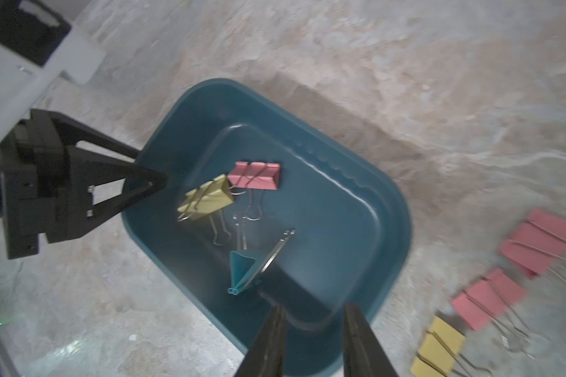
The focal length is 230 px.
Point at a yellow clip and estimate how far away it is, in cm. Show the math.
Location: (207, 198)
Edges: (178, 211), (229, 188)
Apparent size = sqrt((229 - 178)^2 + (211 - 188)^2) = 56 px
Actual size: about 5.7 cm
Distance = focal length * actual size / apparent size = 230 * 5.7 / 56 = 23.4 cm
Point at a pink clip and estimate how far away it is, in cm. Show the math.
Location: (477, 318)
Edges: (462, 317), (512, 281)
Apparent size = sqrt((512 - 462)^2 + (317 - 281)^2) = 62 px
Actual size: about 5.0 cm
Distance = focal length * actual size / apparent size = 230 * 5.0 / 62 = 18.5 cm
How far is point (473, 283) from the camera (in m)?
0.211
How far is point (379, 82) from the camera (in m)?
0.266
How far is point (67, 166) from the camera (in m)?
0.165
